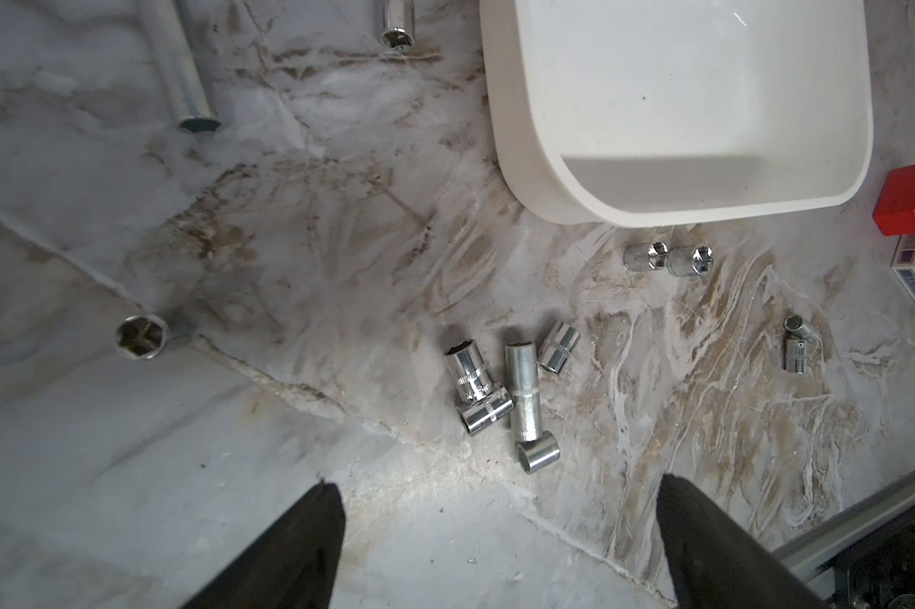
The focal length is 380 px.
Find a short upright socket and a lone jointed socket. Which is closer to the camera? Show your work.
Short upright socket: at (139, 335), depth ≈ 13.0 cm
Lone jointed socket: at (796, 344), depth ≈ 29.5 cm
Depths: 13.0 < 29.5
Closer to the camera: short upright socket
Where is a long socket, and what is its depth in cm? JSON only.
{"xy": [174, 56], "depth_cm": 14.6}
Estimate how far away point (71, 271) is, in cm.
14.0
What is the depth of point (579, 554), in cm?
22.7
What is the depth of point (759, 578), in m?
0.061
